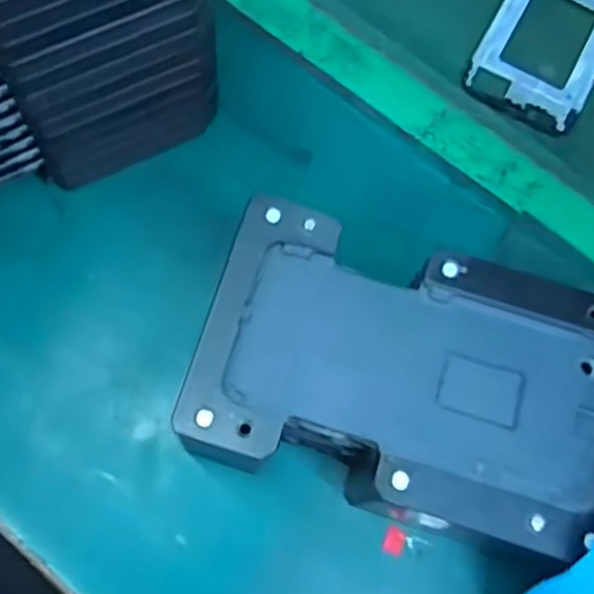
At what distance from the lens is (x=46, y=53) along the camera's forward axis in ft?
0.968

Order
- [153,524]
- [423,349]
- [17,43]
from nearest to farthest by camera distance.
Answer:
[17,43], [423,349], [153,524]

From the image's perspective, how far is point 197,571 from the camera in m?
0.357

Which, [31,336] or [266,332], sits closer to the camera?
[266,332]

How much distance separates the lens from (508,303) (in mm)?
321

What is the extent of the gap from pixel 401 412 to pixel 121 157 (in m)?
0.216

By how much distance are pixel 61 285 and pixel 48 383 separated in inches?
2.17

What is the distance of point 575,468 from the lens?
0.999 feet

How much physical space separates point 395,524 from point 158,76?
251 millimetres

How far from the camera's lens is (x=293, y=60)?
443mm

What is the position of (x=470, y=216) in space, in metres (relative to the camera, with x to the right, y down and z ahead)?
(0.101, -0.047, 0.423)

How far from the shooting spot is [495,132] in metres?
0.446

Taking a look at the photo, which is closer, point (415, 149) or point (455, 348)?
point (455, 348)

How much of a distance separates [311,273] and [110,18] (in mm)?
139

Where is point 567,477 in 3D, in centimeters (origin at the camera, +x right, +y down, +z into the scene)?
(11.1, 7.4, 30.4)

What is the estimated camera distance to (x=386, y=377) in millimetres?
311

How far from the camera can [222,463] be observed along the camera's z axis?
0.369 m

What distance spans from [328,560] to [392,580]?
0.106 feet

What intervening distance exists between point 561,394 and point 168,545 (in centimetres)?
19.8

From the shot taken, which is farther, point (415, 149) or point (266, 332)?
point (415, 149)

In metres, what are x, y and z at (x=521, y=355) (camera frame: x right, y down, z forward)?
(0.097, 0.025, 0.319)

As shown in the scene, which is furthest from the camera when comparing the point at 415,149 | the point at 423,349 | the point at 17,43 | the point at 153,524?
the point at 415,149

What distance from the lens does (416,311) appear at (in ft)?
1.049
